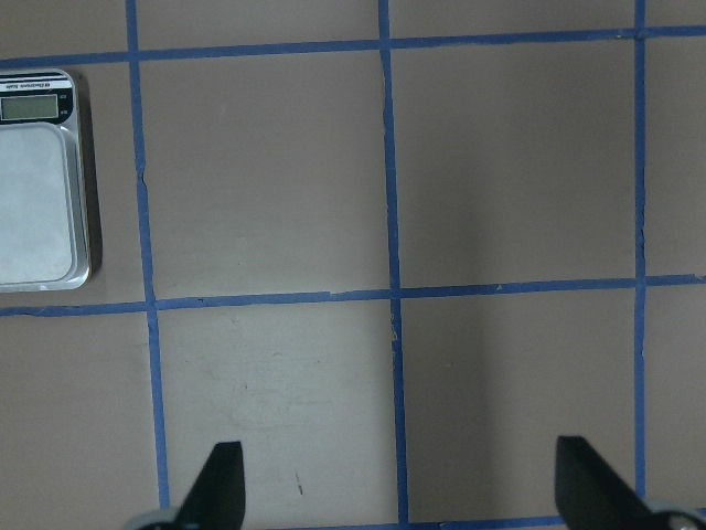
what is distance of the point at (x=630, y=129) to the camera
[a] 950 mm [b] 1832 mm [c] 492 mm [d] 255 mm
c
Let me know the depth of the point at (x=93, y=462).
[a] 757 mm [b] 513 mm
b
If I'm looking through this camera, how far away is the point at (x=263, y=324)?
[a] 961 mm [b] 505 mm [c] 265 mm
b
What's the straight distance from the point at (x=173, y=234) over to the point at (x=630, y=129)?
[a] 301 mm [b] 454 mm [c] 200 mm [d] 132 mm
b
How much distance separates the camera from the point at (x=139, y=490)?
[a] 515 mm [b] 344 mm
a
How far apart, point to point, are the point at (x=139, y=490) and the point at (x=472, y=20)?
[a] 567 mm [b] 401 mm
a
